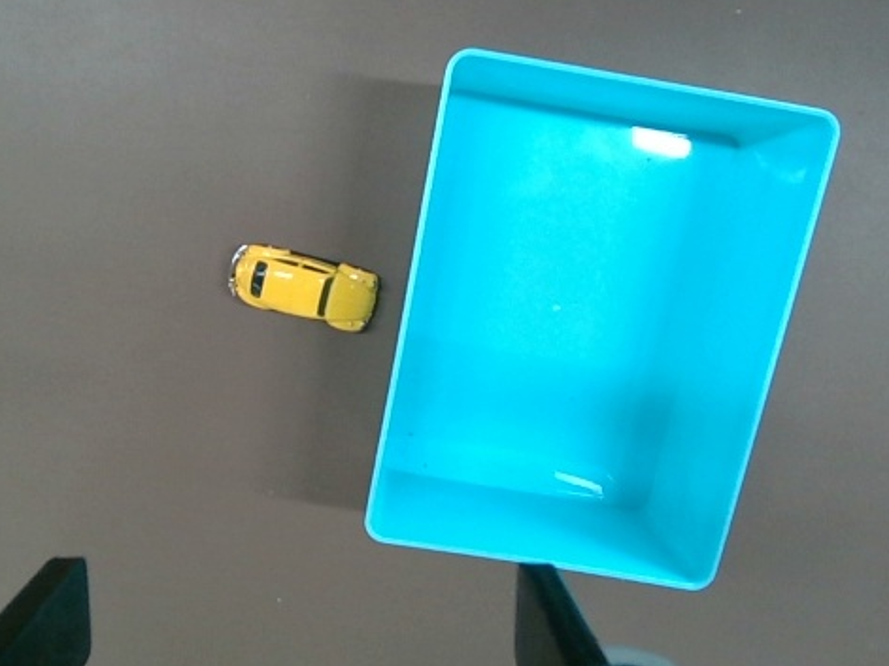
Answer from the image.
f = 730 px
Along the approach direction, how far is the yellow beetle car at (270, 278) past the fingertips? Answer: 37.0 cm
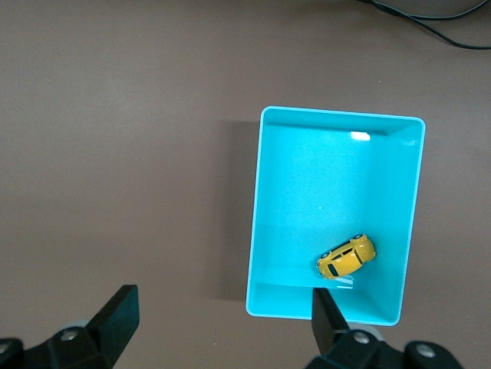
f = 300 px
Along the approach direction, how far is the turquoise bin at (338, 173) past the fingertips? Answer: 38.1 cm
